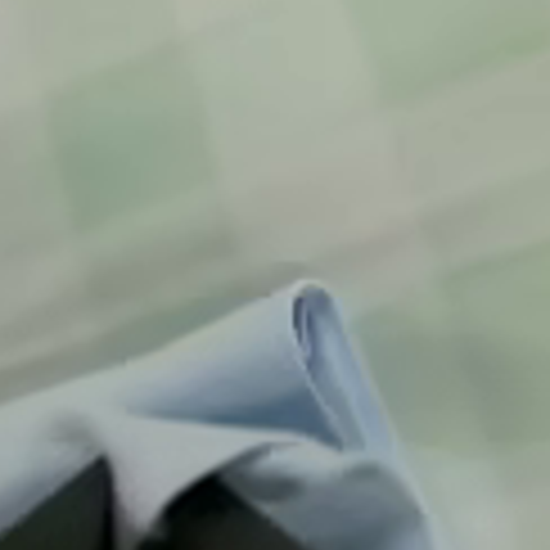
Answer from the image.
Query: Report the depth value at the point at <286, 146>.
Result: 23.8 cm
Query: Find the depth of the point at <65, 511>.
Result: 15.9 cm
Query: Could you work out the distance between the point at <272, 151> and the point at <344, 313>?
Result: 4.1 cm
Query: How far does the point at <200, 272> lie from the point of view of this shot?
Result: 23.9 cm
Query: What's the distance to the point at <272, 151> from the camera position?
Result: 23.9 cm
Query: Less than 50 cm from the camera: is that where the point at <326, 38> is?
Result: yes
